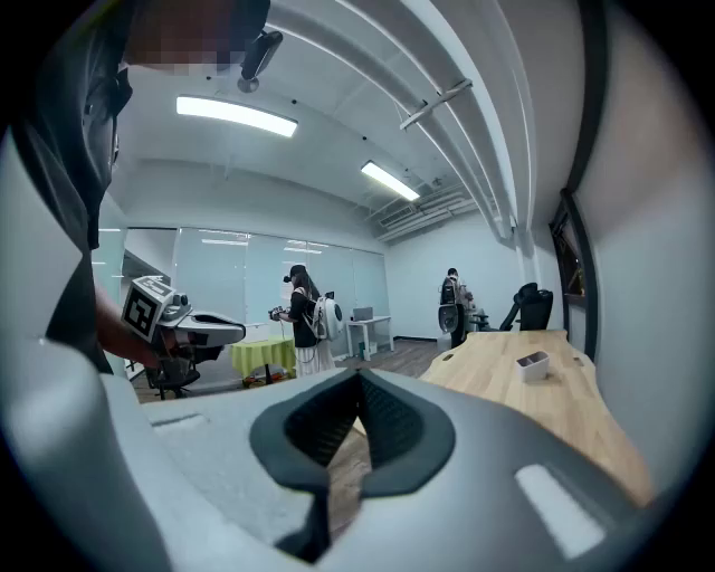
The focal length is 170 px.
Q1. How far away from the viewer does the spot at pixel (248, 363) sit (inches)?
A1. approx. 54.2 in

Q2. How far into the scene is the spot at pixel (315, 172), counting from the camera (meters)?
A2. approx. 2.676 m

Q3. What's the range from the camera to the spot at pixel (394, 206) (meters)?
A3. approx. 3.752 m

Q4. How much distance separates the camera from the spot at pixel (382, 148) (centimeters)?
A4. approx. 212.6 cm

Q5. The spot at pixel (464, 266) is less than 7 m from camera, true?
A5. yes

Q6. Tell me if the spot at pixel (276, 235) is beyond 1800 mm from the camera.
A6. yes

